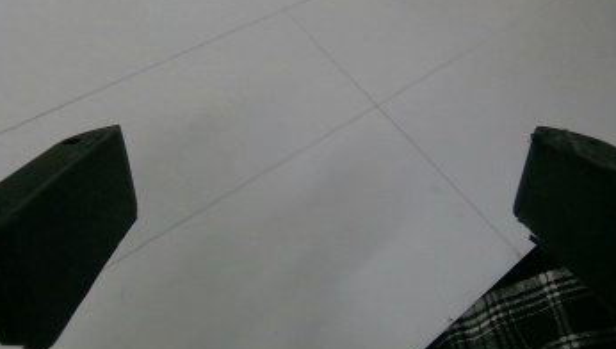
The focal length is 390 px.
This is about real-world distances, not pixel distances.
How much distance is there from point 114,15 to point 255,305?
196 mm

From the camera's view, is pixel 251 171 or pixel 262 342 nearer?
pixel 262 342

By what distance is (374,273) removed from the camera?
0.177m

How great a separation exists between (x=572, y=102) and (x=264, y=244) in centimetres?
20.6

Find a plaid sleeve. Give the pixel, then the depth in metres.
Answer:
(536, 339), 0.228 metres

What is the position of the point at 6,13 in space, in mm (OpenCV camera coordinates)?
(-183, -97, 228)

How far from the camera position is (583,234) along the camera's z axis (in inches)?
2.86

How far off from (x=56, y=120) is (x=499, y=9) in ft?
0.949

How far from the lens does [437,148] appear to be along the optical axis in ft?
0.698

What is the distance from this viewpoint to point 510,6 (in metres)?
0.275

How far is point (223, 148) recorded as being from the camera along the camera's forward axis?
20.0 centimetres

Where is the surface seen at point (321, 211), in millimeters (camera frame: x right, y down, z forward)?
(6, 18, 189)

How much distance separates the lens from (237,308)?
0.164 metres

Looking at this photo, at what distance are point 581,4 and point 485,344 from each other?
0.250m

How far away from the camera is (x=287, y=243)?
0.180m

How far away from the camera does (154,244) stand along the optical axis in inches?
6.80

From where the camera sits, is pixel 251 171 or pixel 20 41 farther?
pixel 20 41

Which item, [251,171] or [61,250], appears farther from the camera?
[251,171]
